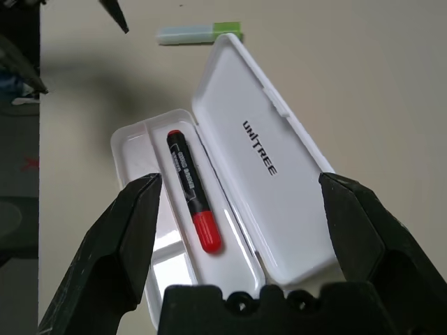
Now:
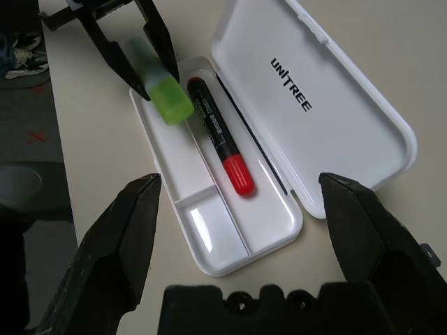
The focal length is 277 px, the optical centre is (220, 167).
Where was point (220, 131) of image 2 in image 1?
[192, 186]
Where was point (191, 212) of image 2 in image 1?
[154, 267]
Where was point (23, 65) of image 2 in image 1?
[30, 94]
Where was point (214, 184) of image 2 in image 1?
[181, 240]
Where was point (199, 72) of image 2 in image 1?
[180, 124]
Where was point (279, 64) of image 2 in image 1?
[249, 127]
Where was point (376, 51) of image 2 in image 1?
[349, 114]
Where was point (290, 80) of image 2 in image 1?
[258, 143]
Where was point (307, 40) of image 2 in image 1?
[272, 109]
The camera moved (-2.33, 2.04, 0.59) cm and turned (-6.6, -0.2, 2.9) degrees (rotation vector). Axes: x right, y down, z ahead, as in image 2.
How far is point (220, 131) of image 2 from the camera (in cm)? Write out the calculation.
Match in image 1: (192, 186)
Lens distortion: small
Corrected for the turn = (192, 186) rotated by (6.6, 0.2, -2.9) degrees = (193, 155)
Disparity in x = 193 − 220 = -27 px
Pixels from centre = 193 − 220 = -27 px
Depth = (focal length × move right − pixels from centre × move ahead) ÷ disparity = (277 × (-2.33) − (-27) × 0.59) ÷ (-27) = (-645.41 − (-15.93)) ÷ (-27) = -629.48 ÷ (-27) = 23.3 cm
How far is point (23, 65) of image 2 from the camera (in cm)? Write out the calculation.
Match in image 1: (30, 94)
Lens distortion: small
Corrected for the turn = (30, 94) rotated by (6.6, 0.2, -2.9) degrees = (20, 69)
Disparity in y = 69 − 65 = 4 px, too small to triangulate
Depth by eye ≈ 129.2 cm
